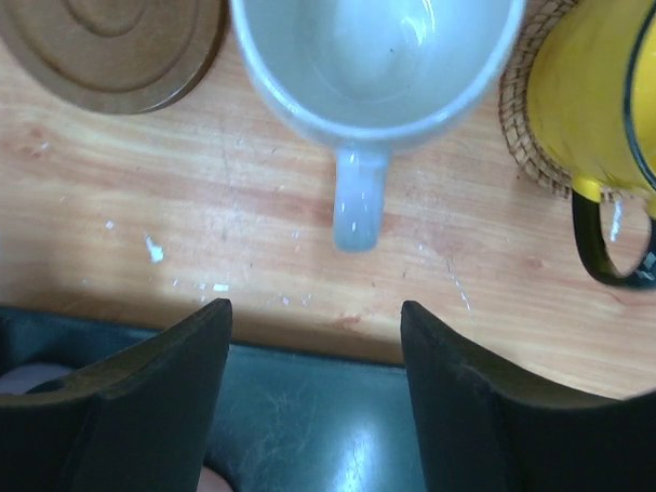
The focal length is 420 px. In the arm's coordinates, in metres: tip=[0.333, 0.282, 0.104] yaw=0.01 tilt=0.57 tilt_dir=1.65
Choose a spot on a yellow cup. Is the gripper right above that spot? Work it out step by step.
Yellow cup: at (596, 97)
Spot straight below the gripper: (327, 246)
Offset right in the image ≈ 0.090 m
Offset up in the image ≈ 0.072 m
Image right, in the arm's axes = (cos(yaw), sin(yaw)) = (cos(0.01), sin(0.01)) = (1.000, 0.010)
Image up, in the arm's axes = (-sin(yaw), cos(yaw)) = (-0.010, 1.000)
Move = offset right * image right + offset up * image up = 0.090 * (1.000, 0.010) + 0.072 * (-0.010, 1.000) = (0.089, 0.073) m
Target = tip + move = (0.333, 0.282) + (0.089, 0.073) = (0.422, 0.355) m
Length of the move = sqrt(0.089^2 + 0.073^2) = 0.115 m
Lined up (within 0.02 m)? 0.115 >= 0.02, so no
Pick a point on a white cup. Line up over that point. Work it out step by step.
White cup: at (370, 54)
Spot straight below the gripper: (327, 246)
Offset right in the image ≈ 0.020 m
Offset up in the image ≈ 0.095 m
Image right, in the arm's axes = (cos(yaw), sin(yaw)) = (cos(0.01), sin(0.01)) = (1.000, 0.010)
Image up, in the arm's axes = (-sin(yaw), cos(yaw)) = (-0.010, 1.000)
Move = offset right * image right + offset up * image up = 0.020 * (1.000, 0.010) + 0.095 * (-0.010, 1.000) = (0.019, 0.095) m
Target = tip + move = (0.333, 0.282) + (0.019, 0.095) = (0.352, 0.377) m
Length of the move = sqrt(0.019^2 + 0.095^2) = 0.097 m
Lined up before the move (within 0.02 m)? 0.097 >= 0.02, so no
